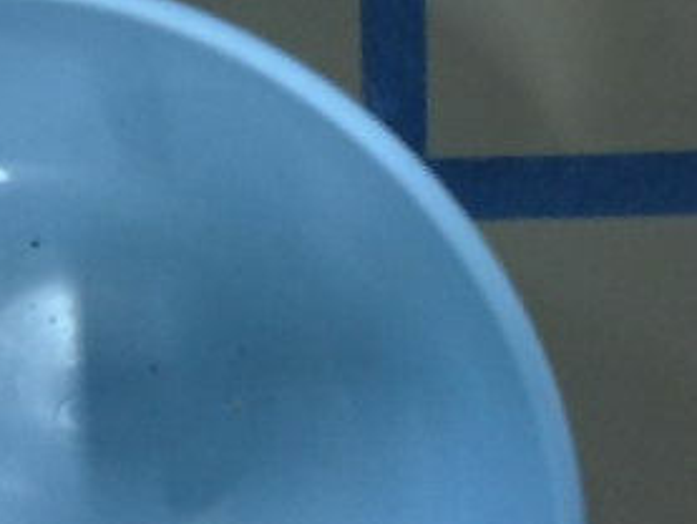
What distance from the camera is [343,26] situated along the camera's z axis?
174 millimetres

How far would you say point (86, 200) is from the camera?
0.551 ft

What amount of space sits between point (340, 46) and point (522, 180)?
3.4 centimetres

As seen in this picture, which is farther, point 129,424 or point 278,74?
point 129,424

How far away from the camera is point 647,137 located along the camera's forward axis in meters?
0.178

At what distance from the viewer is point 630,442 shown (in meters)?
0.188

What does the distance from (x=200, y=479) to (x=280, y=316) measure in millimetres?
30

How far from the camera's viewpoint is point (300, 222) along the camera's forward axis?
161 mm

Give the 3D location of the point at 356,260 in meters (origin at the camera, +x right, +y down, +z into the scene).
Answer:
(0.001, 0.000, 0.160)

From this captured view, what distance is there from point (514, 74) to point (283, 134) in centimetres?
4.3

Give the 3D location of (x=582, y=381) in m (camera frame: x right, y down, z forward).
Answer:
(0.037, 0.019, 0.186)

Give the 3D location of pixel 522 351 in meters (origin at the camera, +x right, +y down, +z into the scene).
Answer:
(0.021, 0.011, 0.144)

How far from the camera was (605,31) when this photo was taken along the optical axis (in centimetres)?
17.5

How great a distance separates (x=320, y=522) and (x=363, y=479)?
1.0 centimetres

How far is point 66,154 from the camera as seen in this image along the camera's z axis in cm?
16.3

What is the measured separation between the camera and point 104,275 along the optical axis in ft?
0.570

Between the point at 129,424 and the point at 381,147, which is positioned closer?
the point at 381,147

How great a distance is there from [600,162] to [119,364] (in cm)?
7.9

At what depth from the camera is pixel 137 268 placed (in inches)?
6.82

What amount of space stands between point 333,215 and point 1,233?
0.165 feet
